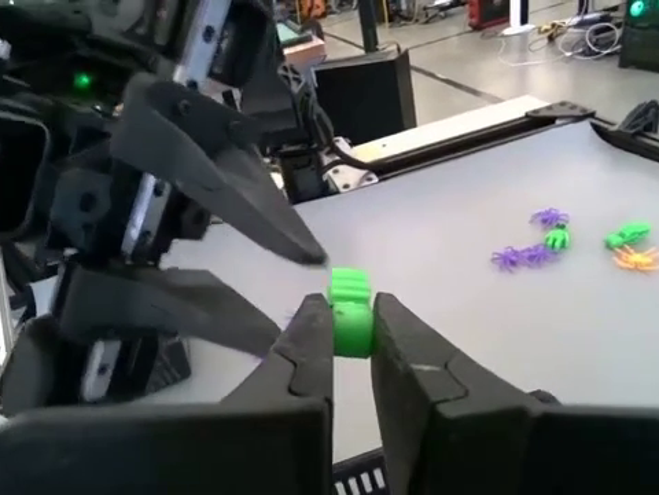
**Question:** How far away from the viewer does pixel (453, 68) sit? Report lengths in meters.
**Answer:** 3.953 meters

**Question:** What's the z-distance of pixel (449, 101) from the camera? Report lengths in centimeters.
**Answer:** 320.3 centimeters

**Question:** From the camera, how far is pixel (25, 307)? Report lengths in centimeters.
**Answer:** 48.6 centimeters

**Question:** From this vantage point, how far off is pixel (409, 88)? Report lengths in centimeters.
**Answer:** 248.3 centimeters

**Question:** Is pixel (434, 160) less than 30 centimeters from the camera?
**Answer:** no

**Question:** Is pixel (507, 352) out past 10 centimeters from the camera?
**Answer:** yes

